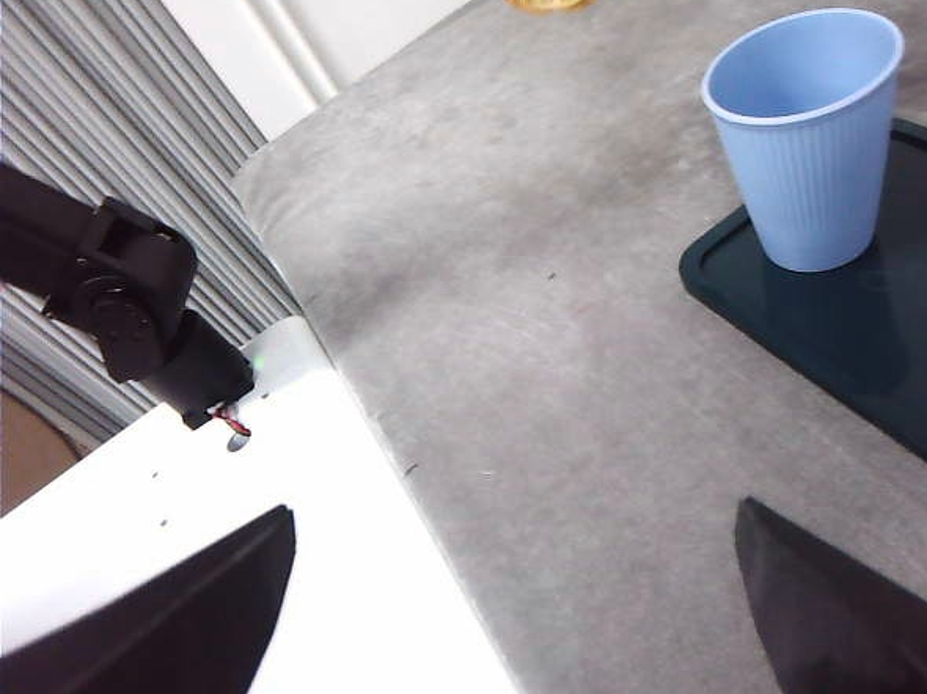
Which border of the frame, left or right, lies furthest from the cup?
Left
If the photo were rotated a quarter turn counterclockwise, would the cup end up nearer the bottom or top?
Top
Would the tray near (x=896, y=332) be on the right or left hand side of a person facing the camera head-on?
Left
